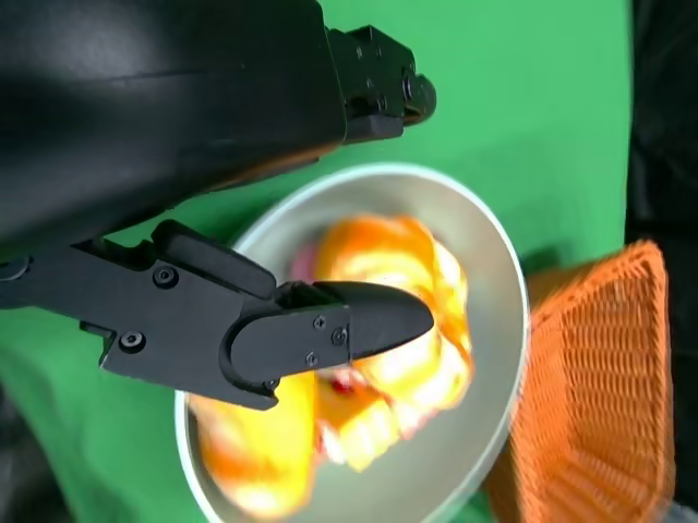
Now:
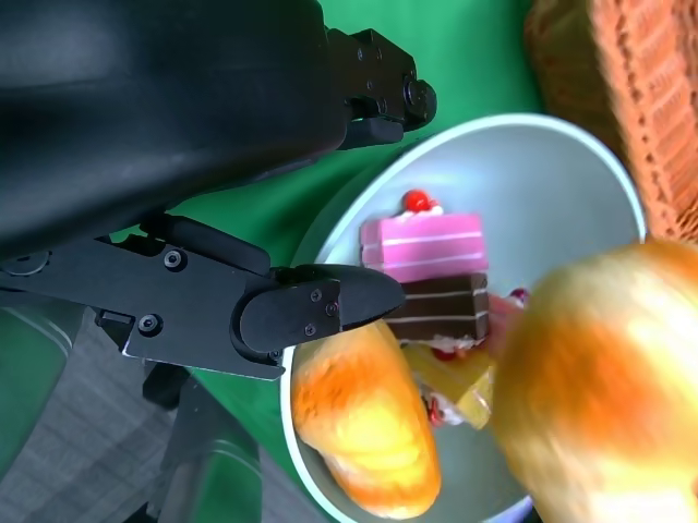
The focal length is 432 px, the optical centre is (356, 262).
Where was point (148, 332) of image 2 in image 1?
on the gripper
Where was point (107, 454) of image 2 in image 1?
out of view
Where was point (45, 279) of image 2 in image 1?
on the gripper
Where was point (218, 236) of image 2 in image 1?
on the gripper
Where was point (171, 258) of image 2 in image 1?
on the gripper
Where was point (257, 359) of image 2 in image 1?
on the gripper
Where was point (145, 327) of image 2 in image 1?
on the gripper
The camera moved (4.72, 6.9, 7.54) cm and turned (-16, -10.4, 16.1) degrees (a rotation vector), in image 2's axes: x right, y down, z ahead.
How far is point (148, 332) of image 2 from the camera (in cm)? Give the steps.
Same point in image 1: it moves with the camera, so can't triangulate
Depth by eye ≈ 10.1 cm
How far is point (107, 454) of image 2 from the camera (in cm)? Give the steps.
Same point in image 1: out of view, so can't triangulate
Depth by eye ≈ 82.0 cm
